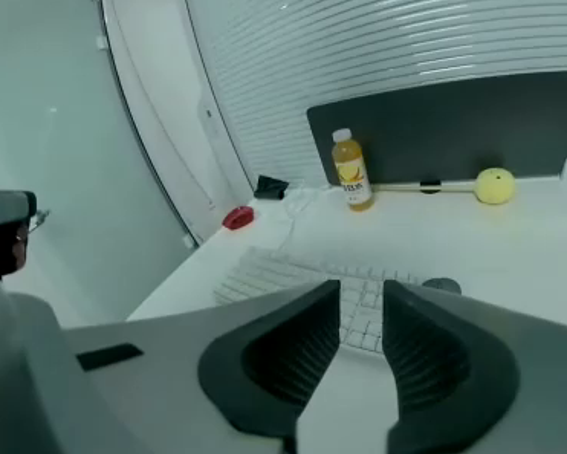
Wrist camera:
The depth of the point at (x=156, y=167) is 5.0 feet.
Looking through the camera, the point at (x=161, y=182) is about 5.0 feet away.
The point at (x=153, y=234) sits 5.1 feet from the camera.
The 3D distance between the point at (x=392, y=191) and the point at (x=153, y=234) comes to 5.0 feet.
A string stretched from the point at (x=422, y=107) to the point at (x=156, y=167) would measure 5.3 feet.
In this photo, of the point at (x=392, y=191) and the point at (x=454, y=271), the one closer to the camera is the point at (x=454, y=271).
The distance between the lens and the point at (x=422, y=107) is 1.2 feet.
